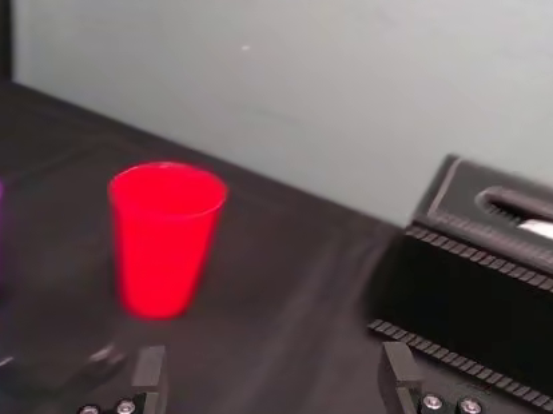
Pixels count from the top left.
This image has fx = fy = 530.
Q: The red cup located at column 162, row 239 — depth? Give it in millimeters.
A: 283mm.
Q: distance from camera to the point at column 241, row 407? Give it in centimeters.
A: 28.3cm.
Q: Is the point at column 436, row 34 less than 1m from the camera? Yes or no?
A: Yes.
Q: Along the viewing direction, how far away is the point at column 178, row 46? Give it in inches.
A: 32.9in.
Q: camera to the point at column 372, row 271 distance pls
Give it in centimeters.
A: 42.4cm.
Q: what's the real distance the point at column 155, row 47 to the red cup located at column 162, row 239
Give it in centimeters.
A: 65.0cm.
